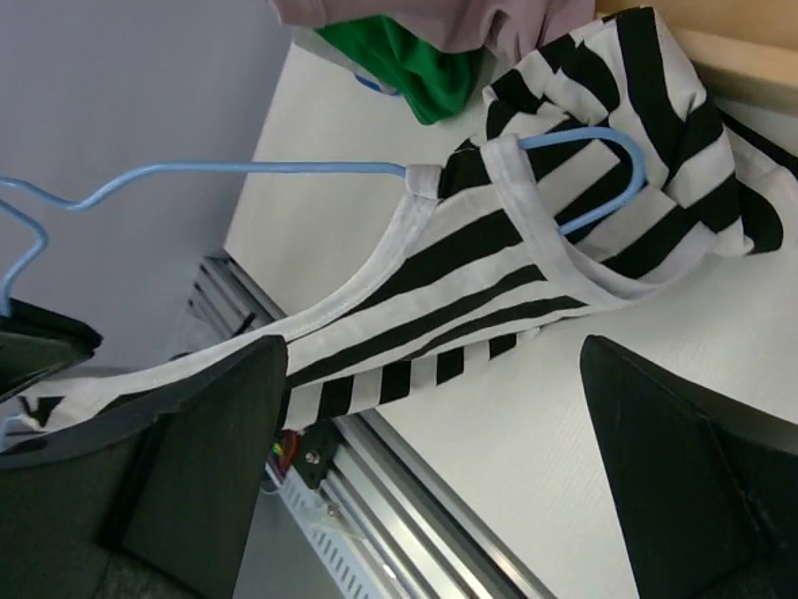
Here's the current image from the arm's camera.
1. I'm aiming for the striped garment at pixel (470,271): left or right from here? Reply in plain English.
Compared with the jaws, the striped garment at pixel (470,271) is off to the right.
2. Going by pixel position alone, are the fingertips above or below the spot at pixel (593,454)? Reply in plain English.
The fingertips appear above the spot at pixel (593,454) in the picture.
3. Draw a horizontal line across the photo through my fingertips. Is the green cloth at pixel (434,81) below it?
Nope.
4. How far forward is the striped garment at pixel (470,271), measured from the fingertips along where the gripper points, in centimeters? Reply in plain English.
The gripper's remaining advance to be level with the striped garment at pixel (470,271) is 6.2 cm.
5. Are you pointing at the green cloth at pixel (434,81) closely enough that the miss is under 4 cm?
Nope.
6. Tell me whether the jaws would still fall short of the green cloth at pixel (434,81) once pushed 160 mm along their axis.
Yep.
